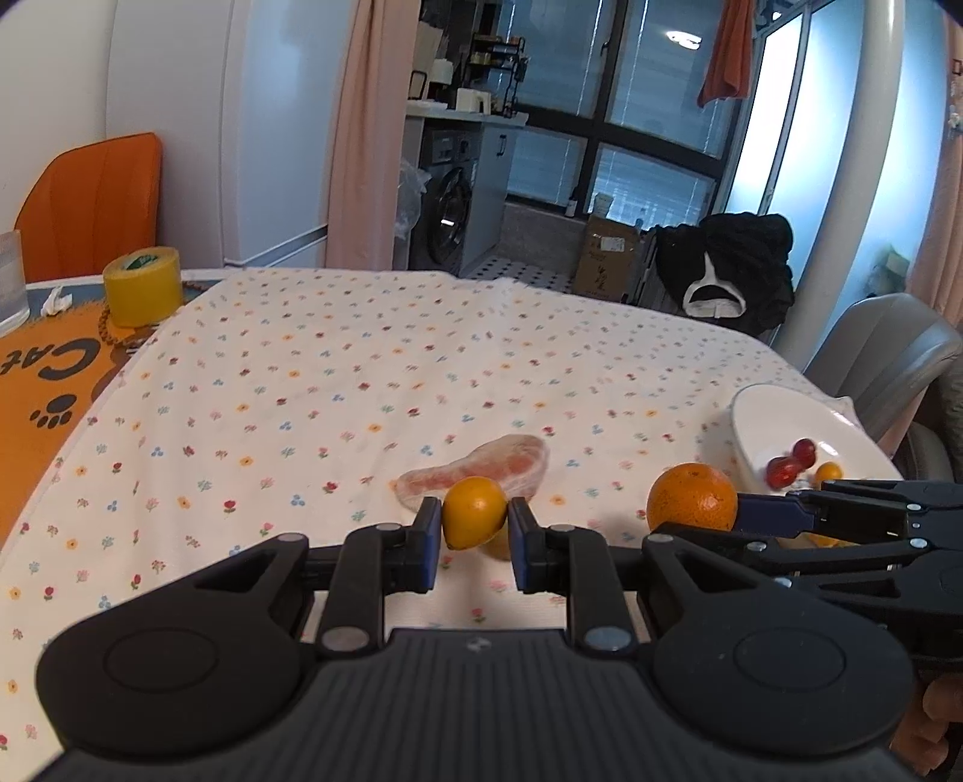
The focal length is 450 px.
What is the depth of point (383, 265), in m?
1.244
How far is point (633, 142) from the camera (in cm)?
221.3
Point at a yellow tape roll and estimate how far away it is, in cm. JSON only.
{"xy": [143, 284], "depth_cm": 29.9}
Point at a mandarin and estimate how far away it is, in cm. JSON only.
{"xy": [693, 497], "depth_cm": 16.6}
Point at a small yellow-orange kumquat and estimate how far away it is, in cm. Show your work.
Position in the image: (474, 512)
Edges: (474, 476), (474, 547)
Apparent size = 547 - 476 = 71 px
Actual size ≈ 2.4 cm
Distance from the camera = focal length · actual size / apparent size = 450 · 2.4 / 71 = 15.2 cm
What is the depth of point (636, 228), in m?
2.311
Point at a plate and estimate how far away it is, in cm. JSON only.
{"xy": [759, 415], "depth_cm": 30.6}
